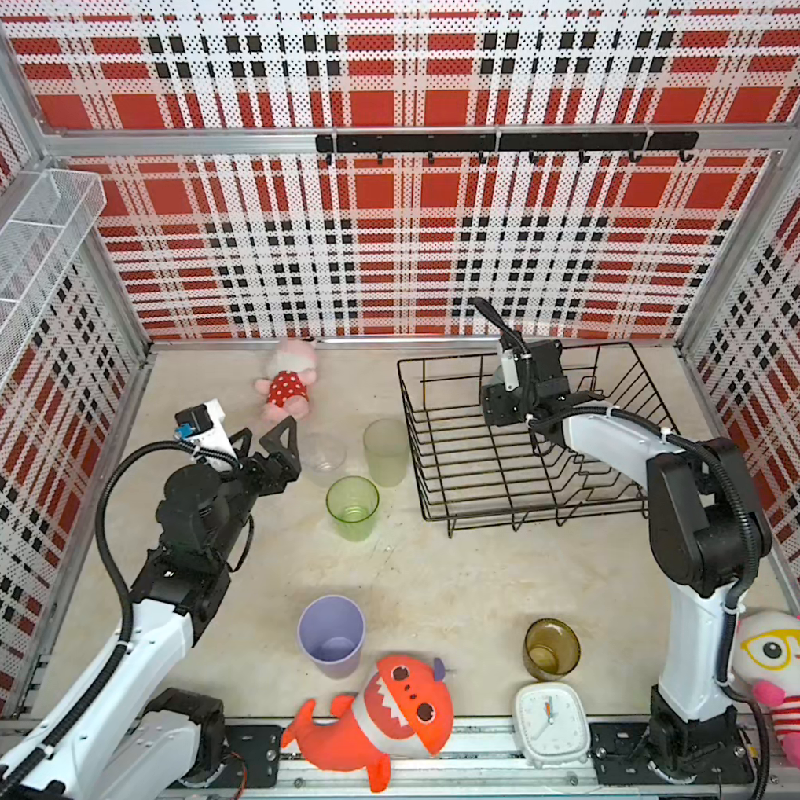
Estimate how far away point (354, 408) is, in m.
1.130
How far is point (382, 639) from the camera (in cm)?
85.1
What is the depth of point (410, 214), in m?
1.052
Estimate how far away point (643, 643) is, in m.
0.849
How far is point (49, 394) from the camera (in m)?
0.956
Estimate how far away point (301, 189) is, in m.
1.006
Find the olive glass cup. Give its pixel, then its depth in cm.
(551, 650), 83.4 cm
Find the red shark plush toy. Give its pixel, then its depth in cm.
(408, 702), 70.9 cm
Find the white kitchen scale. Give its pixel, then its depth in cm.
(553, 717), 75.3 cm
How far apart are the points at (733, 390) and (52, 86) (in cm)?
128.5
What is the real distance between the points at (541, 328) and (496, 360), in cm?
37.8
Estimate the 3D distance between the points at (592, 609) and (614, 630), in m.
0.041
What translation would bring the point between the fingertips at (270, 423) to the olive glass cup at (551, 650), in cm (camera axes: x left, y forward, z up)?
-39.6, 5.1, -33.0
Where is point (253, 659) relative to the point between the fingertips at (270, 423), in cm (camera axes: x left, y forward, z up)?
3.5, 4.9, -34.3
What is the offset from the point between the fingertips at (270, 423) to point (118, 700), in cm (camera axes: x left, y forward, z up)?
6.2, -30.8, -21.4
